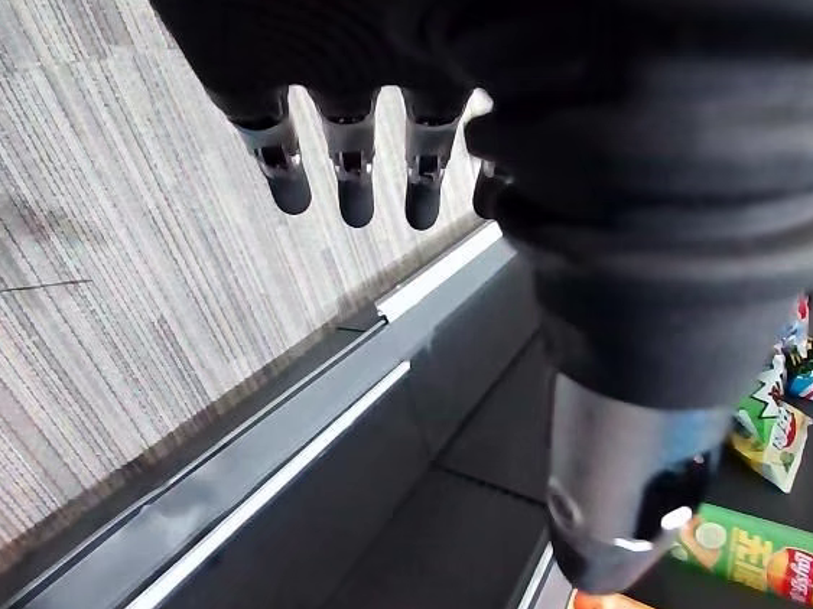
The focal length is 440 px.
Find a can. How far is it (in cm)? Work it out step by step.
Pixel: (786, 562)
Opposite edges: (760, 591), (782, 525)
Span in the image = sqrt((782 - 760)^2 + (591 - 525)^2) = 70 px
Physical span: about 5.6 cm
Distance from the camera = focal length * physical span / span in the image = 440 * 5.6 / 70 = 35.2 cm
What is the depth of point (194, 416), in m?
0.62
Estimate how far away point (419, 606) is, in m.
0.56
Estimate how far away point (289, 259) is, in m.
0.73
